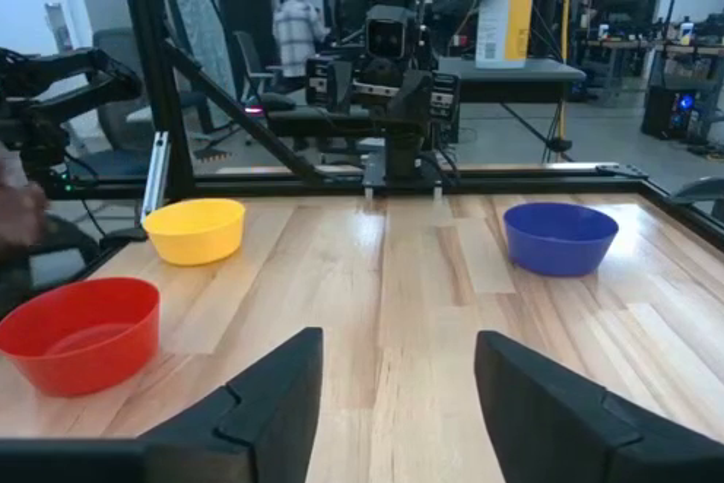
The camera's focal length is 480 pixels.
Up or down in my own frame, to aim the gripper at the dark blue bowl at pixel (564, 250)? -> Go down.
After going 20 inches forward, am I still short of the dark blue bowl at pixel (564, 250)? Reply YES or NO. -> NO.
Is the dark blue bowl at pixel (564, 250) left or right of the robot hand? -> Pretty sure it's right.
